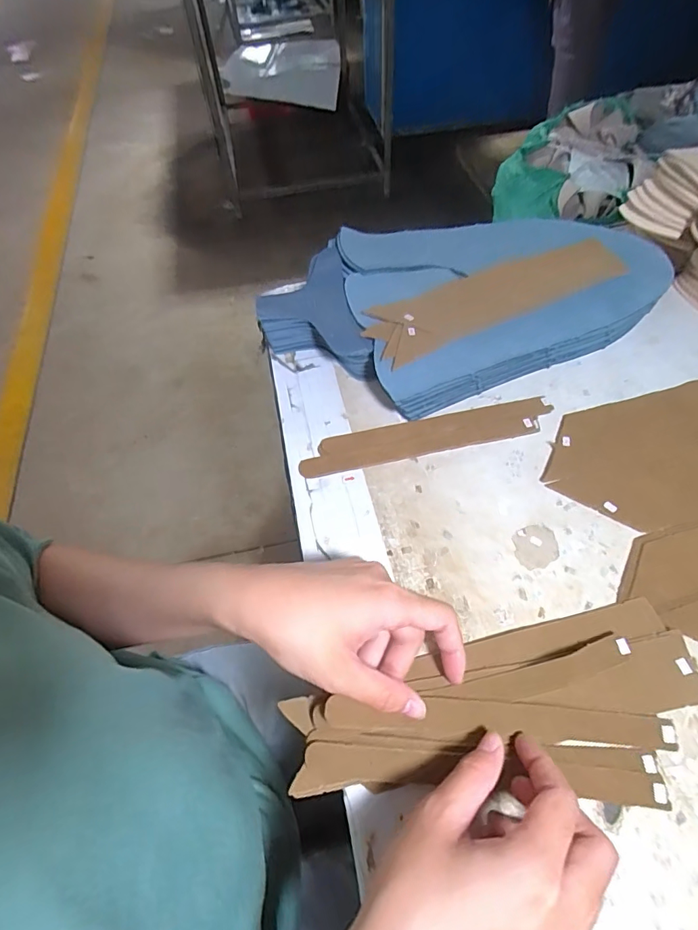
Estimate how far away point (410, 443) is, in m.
0.38
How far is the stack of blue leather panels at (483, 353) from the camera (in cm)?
44.8
